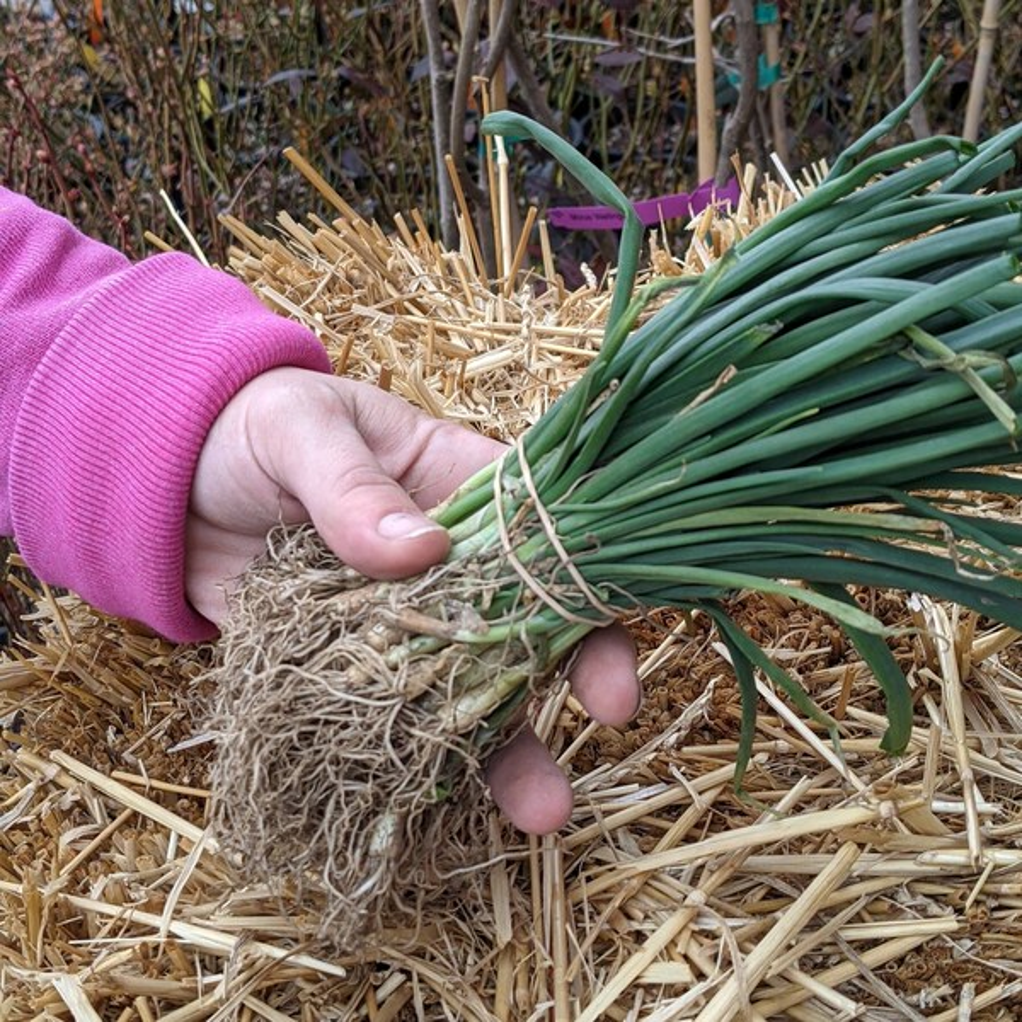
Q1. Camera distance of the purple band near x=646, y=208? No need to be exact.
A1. Around 74 cm.

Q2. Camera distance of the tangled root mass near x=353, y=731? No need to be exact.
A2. Around 50 cm.

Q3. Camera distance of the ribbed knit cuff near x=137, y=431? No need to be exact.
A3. Around 57 cm.

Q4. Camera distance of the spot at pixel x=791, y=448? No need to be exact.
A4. Around 47 cm.

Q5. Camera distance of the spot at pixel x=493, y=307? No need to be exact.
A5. Around 71 cm.

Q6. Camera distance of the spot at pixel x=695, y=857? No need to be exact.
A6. Around 53 cm.

